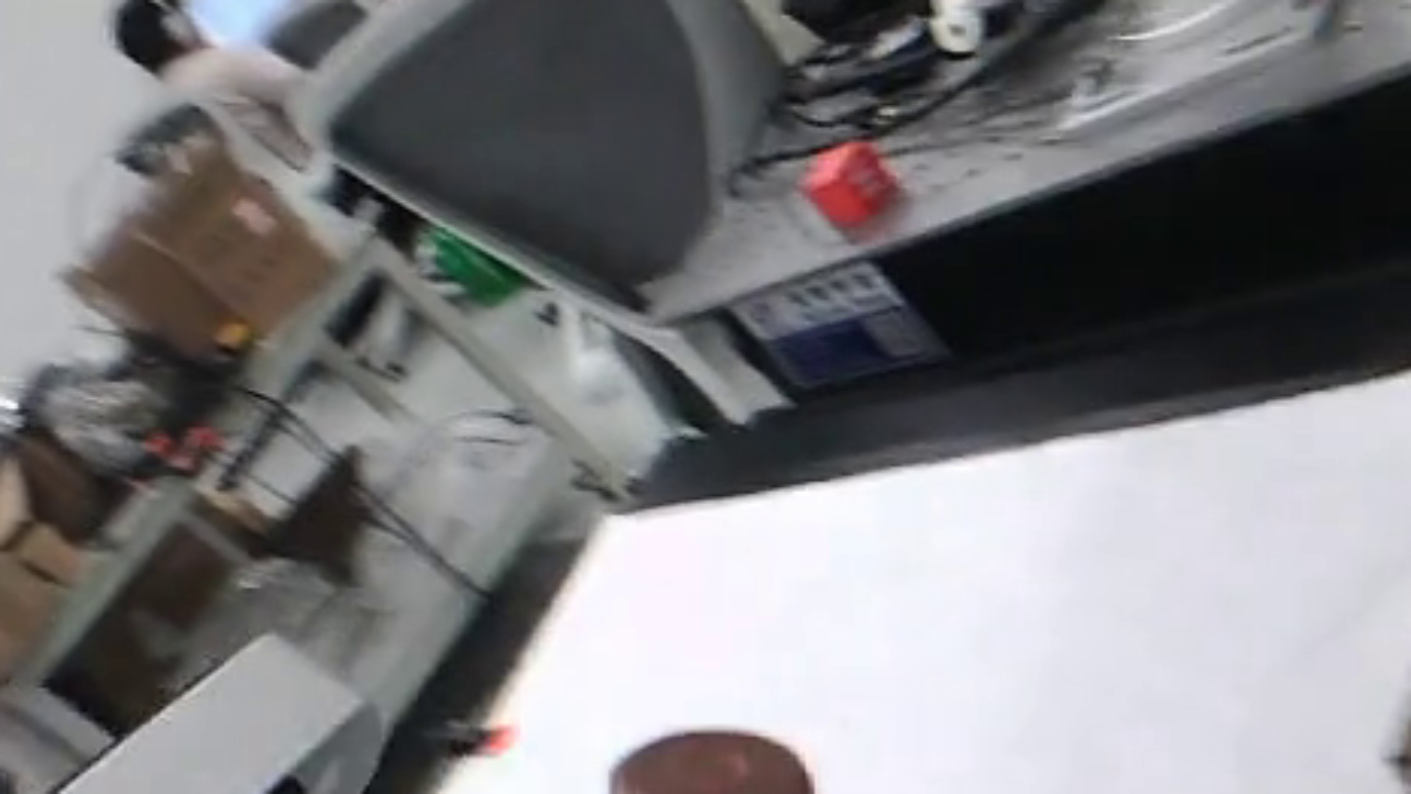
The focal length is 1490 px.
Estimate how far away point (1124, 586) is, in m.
0.554
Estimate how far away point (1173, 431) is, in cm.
60.0
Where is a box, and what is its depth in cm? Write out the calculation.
Location: (210, 256)
Edges: (149, 331), (274, 195)
Apparent span = √((274 − 149)² + (331 − 195)²) = 185 px
Actual span ≈ 30.7 cm
Depth = focal length × actual span ÷ apparent span = 1490 × 30.7 ÷ 185 = 247.3 cm
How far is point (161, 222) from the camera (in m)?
2.385
